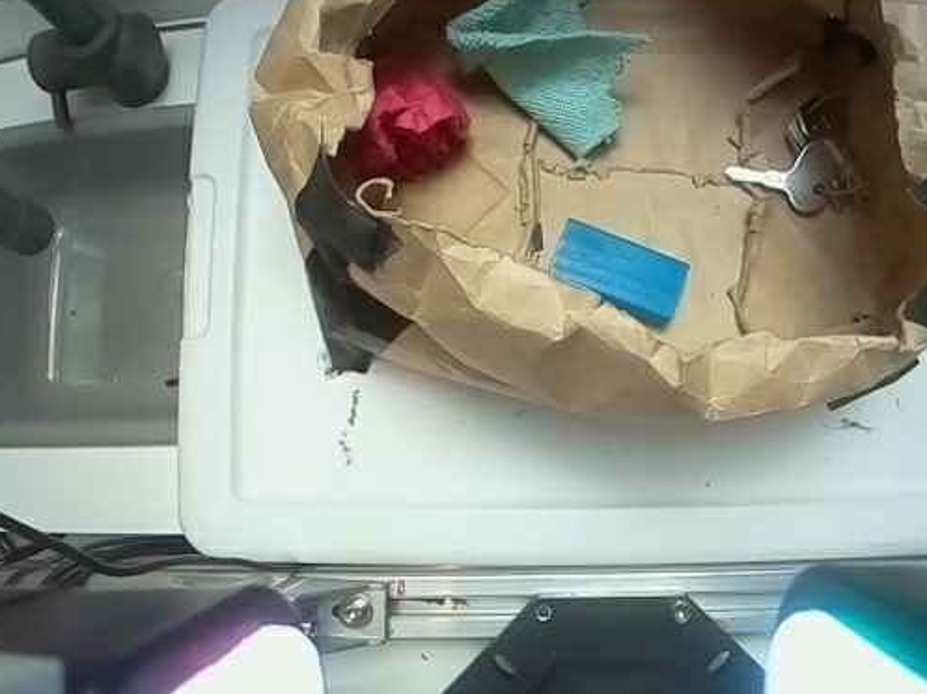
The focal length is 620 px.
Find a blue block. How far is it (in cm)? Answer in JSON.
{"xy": [618, 267], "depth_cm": 28.7}
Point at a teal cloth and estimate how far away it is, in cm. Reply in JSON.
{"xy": [547, 45], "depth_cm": 27.0}
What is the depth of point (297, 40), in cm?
20.2
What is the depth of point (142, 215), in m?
0.309
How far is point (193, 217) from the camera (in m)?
0.300
